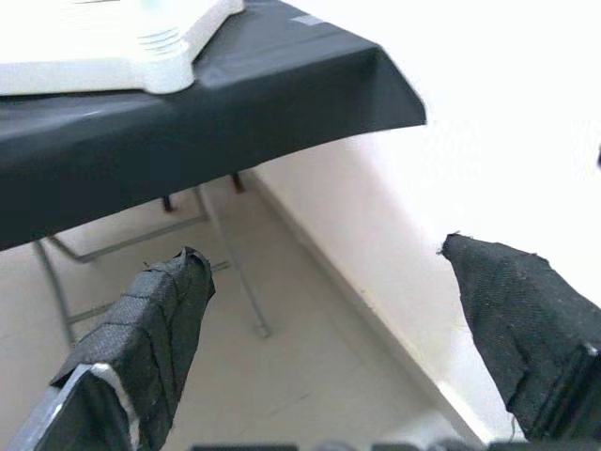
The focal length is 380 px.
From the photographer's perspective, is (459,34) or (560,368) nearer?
(560,368)

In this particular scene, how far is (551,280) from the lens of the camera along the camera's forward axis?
75 mm

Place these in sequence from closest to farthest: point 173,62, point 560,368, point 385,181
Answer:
1. point 560,368
2. point 173,62
3. point 385,181

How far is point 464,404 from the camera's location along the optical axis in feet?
2.443

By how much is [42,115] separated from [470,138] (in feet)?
1.651

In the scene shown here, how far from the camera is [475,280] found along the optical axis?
93 millimetres

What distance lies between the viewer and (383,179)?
2.306 feet

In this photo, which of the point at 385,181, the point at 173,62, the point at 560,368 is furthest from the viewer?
the point at 385,181

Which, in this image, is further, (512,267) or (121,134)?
(121,134)

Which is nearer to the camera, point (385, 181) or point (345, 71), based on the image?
point (345, 71)

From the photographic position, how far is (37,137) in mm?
374

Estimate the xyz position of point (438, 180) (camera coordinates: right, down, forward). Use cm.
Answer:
(20.9, -7.2, 57.7)

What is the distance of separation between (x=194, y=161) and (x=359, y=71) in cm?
22.7

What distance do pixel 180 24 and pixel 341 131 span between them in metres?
0.224

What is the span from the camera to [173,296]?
0.082m

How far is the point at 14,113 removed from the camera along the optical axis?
0.402m

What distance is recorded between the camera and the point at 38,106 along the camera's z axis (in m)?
0.410

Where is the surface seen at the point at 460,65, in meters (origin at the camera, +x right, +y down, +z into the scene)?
(0.198, -0.202, 0.465)

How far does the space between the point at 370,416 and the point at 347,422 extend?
52mm

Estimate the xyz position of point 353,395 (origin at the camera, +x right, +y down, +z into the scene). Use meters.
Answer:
(0.120, 0.383, 0.868)

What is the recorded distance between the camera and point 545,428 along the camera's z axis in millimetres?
70

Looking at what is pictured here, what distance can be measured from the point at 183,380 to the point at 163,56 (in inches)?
14.66
